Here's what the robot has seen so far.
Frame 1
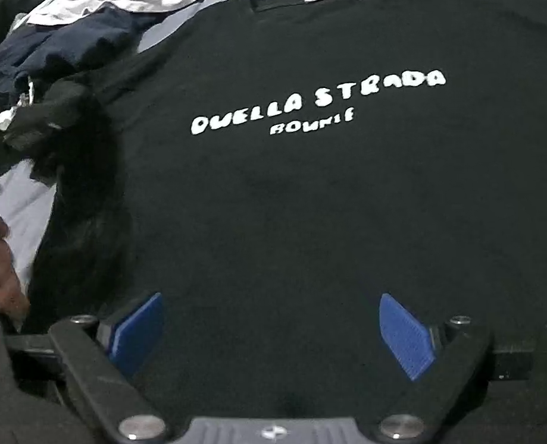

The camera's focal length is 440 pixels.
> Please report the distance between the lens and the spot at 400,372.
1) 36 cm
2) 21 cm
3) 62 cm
2)
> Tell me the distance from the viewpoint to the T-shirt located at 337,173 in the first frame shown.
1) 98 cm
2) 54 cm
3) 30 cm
3)
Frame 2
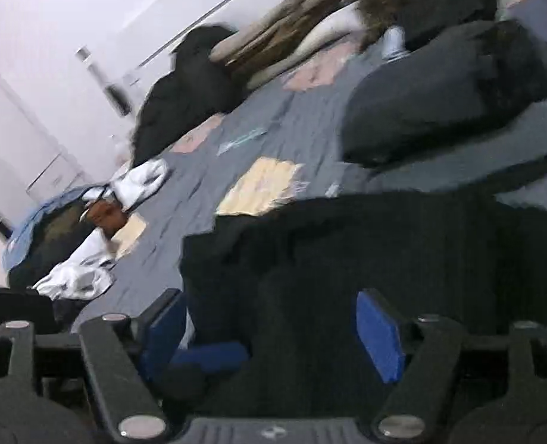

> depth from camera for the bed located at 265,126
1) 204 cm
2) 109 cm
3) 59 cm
2)
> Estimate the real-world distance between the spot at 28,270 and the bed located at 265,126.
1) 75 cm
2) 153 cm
1)
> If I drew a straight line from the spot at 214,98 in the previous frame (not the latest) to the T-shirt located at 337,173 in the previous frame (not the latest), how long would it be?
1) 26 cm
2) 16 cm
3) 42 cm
2)
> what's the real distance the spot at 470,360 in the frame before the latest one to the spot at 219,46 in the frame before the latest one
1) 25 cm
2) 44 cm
2)
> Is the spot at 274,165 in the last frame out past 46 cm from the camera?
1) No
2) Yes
2)
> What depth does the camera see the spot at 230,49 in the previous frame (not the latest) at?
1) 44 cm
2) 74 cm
1)
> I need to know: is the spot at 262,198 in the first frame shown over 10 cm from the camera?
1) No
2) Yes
2)
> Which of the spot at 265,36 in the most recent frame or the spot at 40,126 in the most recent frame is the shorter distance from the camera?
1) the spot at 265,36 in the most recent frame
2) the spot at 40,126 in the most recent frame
1)
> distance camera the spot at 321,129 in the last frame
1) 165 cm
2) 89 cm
2)
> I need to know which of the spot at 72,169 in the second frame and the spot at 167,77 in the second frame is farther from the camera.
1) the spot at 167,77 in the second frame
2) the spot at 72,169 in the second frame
2)
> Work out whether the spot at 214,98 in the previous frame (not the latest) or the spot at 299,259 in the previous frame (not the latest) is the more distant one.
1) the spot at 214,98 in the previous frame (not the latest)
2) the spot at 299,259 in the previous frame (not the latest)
1)
